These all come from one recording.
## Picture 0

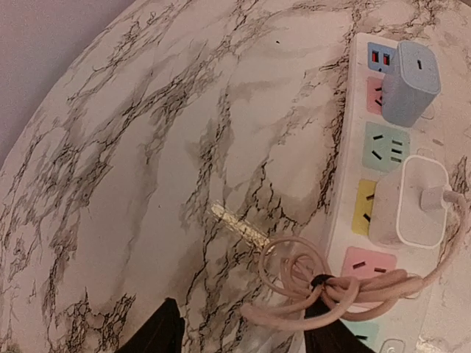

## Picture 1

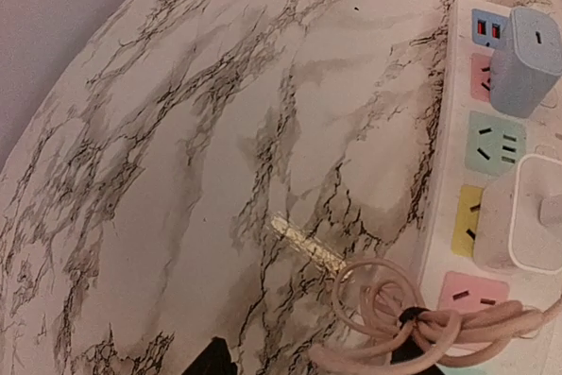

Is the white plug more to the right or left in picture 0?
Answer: right
